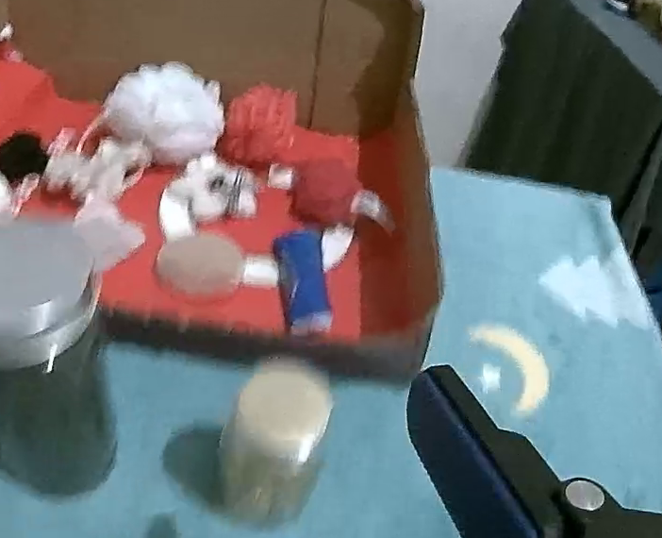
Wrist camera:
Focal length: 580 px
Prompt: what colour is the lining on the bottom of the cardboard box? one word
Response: Red

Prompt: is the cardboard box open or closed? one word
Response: Open

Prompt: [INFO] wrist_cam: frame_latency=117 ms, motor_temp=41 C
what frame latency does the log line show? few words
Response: 117 ms

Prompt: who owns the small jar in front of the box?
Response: Can't tell who owns the jar from a photo.

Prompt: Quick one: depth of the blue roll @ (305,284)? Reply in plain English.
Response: Depth: 33.5 cm.

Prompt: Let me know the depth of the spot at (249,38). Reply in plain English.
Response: Around 43.3 cm.

